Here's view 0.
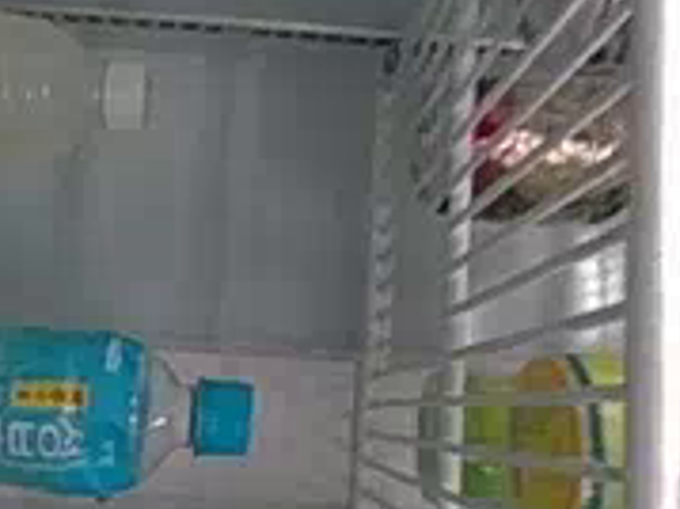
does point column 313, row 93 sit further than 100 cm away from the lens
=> no
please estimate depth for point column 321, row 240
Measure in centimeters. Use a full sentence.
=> Measured from the camera, point column 321, row 240 is 50.5 cm away.
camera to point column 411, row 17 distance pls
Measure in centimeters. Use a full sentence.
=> The distance from the camera to point column 411, row 17 is 46.8 cm.
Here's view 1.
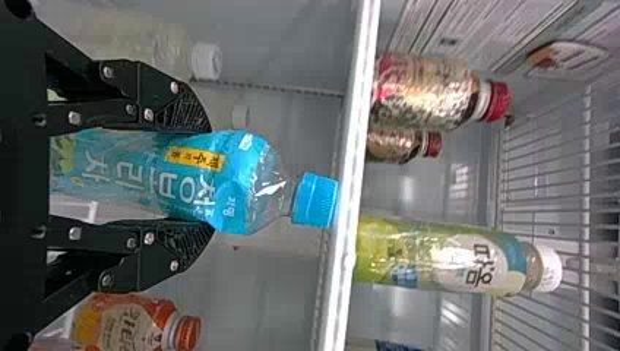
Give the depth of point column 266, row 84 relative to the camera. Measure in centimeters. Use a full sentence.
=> The estimated depth of point column 266, row 84 from the camera is 54.1 cm.
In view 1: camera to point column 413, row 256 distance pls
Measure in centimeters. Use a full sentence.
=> The camera is separated from point column 413, row 256 by 24.7 cm.
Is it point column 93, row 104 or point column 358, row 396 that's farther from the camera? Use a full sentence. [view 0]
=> Looking at point column 93, row 104 and point column 358, row 396, the one further back is point column 358, row 396.
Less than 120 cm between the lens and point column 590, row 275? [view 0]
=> yes
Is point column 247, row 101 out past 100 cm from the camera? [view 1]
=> no
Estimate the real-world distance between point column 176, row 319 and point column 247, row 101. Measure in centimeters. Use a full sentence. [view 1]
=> The straight-line distance between point column 176, row 319 and point column 247, row 101 is 35.9 cm.
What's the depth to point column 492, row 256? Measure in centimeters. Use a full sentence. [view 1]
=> In camera coordinates, point column 492, row 256 has a depth of 24.6 cm.
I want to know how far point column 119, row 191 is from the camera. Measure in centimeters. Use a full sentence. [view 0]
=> Point column 119, row 191 is at a depth of 49.2 cm.
